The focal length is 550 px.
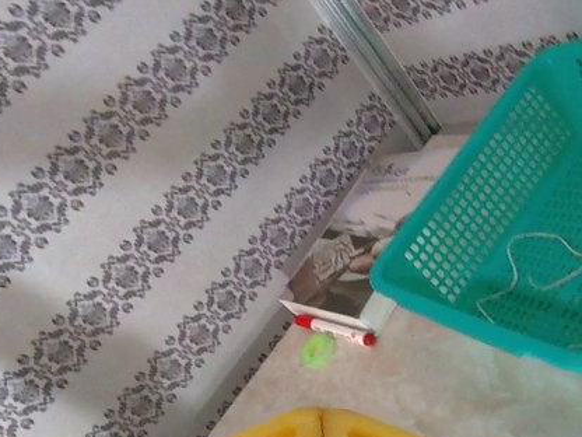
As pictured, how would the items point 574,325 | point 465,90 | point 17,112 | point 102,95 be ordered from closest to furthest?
point 574,325 → point 17,112 → point 102,95 → point 465,90

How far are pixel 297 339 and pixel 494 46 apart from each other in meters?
0.457

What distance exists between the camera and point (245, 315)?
0.804m

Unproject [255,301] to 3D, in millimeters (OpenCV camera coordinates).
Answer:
(-52, 122, 810)

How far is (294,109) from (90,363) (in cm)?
44.1

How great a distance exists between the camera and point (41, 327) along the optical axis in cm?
67.1

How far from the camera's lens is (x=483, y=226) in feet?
1.908

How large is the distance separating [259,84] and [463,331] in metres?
0.483

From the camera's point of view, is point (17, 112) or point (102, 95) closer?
point (17, 112)

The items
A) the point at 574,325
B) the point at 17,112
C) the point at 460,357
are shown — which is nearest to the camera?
the point at 574,325

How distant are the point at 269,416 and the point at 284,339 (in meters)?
0.116

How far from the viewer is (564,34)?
0.608m

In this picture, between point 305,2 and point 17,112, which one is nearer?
point 17,112

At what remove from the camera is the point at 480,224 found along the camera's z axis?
1.904ft

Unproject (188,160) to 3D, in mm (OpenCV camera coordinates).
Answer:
(-135, -77, 738)

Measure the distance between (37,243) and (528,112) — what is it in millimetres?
583

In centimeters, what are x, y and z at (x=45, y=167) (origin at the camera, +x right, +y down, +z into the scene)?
(-28.7, -6.0, 65.5)

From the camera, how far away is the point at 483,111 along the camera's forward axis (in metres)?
0.803

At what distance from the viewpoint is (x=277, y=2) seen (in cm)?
77.3

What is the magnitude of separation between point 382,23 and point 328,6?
82 millimetres

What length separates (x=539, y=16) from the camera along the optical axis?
0.613 meters

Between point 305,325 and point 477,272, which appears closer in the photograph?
point 477,272

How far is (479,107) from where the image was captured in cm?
80.2
